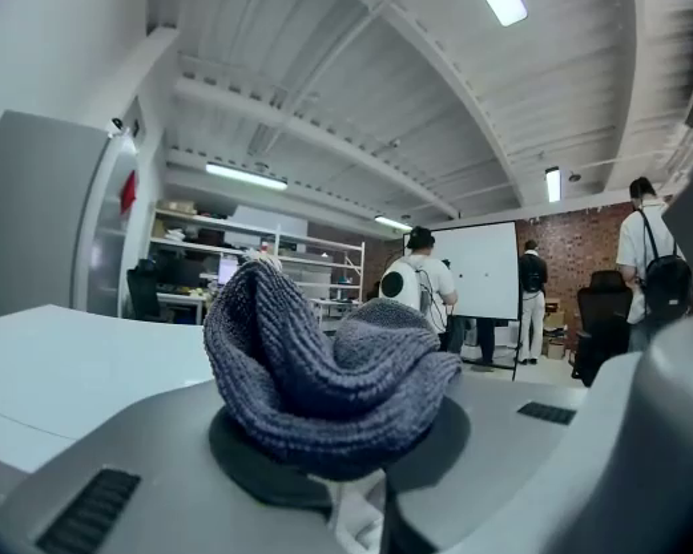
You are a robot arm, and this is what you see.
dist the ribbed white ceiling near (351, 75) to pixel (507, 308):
2.6 m.
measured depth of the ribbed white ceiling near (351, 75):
1.3 m.
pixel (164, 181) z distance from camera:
2.4 m.
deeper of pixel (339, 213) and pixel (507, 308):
Pixel (339, 213).
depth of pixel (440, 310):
1.5 m.
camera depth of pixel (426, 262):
1.4 m.
